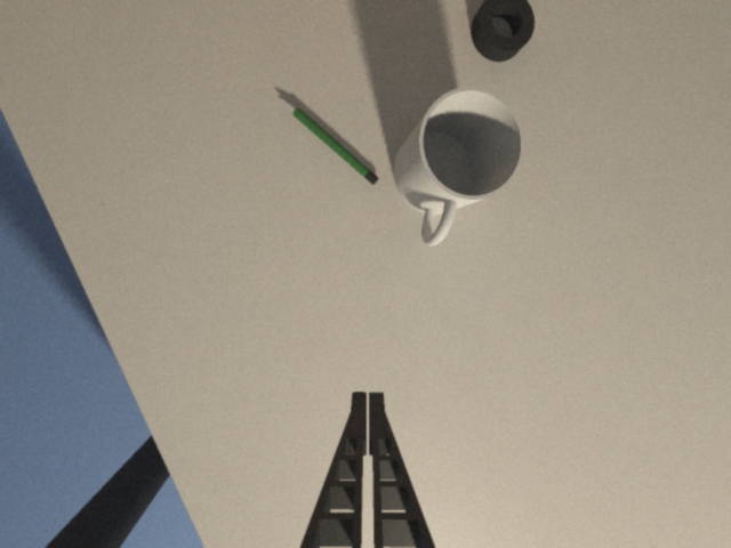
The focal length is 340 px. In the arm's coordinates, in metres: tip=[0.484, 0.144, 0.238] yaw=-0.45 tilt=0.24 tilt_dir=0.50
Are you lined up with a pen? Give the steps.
Pen: pixel (330, 142)
Going straight down, the gripper lands at: (341, 321)
Gap right in the picture ≈ -0.010 m
Gap up in the picture ≈ 0.176 m
Picture right, in the arm's axes = (cos(yaw), sin(yaw)) = (cos(-0.45), sin(-0.45)) = (0.900, -0.435)
Picture up, in the arm's axes = (-sin(yaw), cos(yaw)) = (0.435, 0.900)
Move = gap right × picture right + gap up × picture up = -0.010 × (0.900, -0.435) + 0.176 × (0.435, 0.900) = (0.068, 0.163) m
Target = tip + move = (0.484, 0.144) + (0.068, 0.163) = (0.552, 0.307) m
Distance to move = √(0.068² + 0.163²) = 0.177 m
Lined up (within 0.02 m)? 0.177 ≥ 0.02, so no
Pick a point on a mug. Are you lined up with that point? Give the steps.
Mug: pixel (458, 155)
Going straight down, the gripper lands at: (341, 321)
Gap right in the picture ≈ 0.121 m
Gap up in the picture ≈ 0.170 m
Picture right, in the arm's axes = (cos(yaw), sin(yaw)) = (cos(-0.45), sin(-0.45)) = (0.900, -0.435)
Picture up, in the arm's axes = (-sin(yaw), cos(yaw)) = (0.435, 0.900)
Move = gap right × picture right + gap up × picture up = 0.121 × (0.900, -0.435) + 0.170 × (0.435, 0.900) = (0.183, 0.100) m
Target = tip + move = (0.484, 0.144) + (0.183, 0.100) = (0.667, 0.244) m
Distance to move = √(0.183² + 0.100²) = 0.209 m
Lined up (within 0.02 m)? 0.209 ≥ 0.02, so no
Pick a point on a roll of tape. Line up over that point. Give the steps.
Roll of tape: pixel (516, 22)
Going straight down, the gripper lands at: (341, 321)
Gap right in the picture ≈ 0.179 m
Gap up in the picture ≈ 0.304 m
Picture right, in the arm's axes = (cos(yaw), sin(yaw)) = (cos(-0.45), sin(-0.45)) = (0.900, -0.435)
Picture up, in the arm's axes = (-sin(yaw), cos(yaw)) = (0.435, 0.900)
Move = gap right × picture right + gap up × picture up = 0.179 × (0.900, -0.435) + 0.304 × (0.435, 0.900) = (0.293, 0.196) m
Target = tip + move = (0.484, 0.144) + (0.293, 0.196) = (0.777, 0.340) m
Distance to move = √(0.293² + 0.196²) = 0.353 m
Already lined up (within 0.02 m)? 0.353 ≥ 0.02, so no
